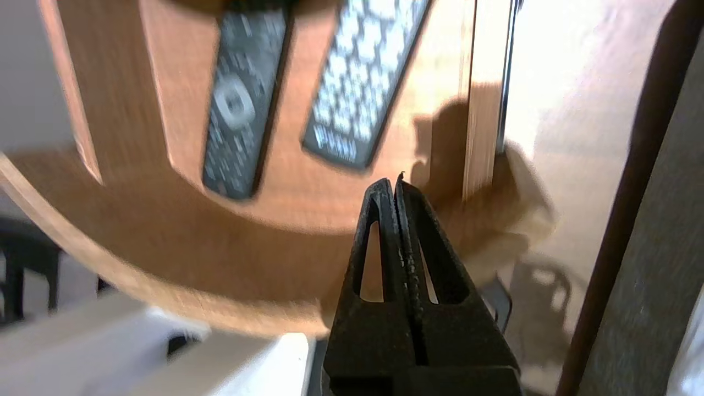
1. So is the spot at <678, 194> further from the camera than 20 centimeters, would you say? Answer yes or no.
yes
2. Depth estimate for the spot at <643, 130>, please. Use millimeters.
547 millimeters
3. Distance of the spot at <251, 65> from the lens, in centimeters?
23.6 centimeters
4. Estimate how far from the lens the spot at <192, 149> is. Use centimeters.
29.3 centimeters
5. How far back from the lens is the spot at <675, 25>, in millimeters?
503 millimeters
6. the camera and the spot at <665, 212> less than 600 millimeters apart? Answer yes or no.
yes
